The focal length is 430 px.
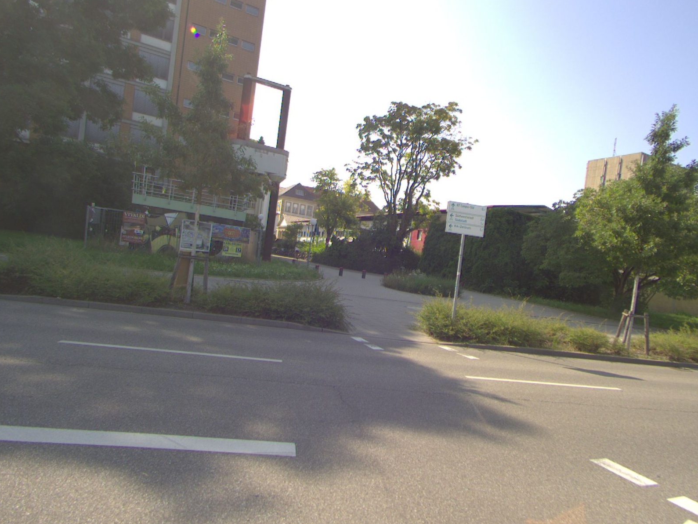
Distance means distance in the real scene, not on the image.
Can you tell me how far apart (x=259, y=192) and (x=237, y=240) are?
9.42m

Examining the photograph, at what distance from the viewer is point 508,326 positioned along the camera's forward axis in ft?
35.5

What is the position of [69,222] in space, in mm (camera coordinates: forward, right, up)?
(24937, -15668, 2107)

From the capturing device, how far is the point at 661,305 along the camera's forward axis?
38660mm

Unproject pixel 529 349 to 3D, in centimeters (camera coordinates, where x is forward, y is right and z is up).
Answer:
(1055, 448, -208)

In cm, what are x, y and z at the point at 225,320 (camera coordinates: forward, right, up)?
(932, -264, -121)

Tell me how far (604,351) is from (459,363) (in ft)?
20.0

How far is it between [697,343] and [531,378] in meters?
8.65

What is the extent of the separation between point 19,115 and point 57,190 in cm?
703

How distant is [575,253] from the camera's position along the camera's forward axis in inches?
805

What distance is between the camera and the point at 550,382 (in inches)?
291

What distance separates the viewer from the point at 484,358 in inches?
352

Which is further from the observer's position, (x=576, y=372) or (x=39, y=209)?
(x=39, y=209)

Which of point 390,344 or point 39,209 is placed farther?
point 39,209

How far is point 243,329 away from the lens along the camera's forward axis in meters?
8.63

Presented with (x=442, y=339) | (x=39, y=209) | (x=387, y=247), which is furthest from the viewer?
(x=387, y=247)

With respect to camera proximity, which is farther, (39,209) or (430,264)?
(430,264)

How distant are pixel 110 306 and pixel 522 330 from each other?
954 centimetres

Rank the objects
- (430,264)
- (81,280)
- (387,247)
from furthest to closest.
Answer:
1. (387,247)
2. (430,264)
3. (81,280)

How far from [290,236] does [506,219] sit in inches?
1572

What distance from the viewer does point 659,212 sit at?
11854 millimetres

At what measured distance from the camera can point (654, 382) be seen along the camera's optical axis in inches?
341

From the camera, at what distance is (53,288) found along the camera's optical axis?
8935 mm
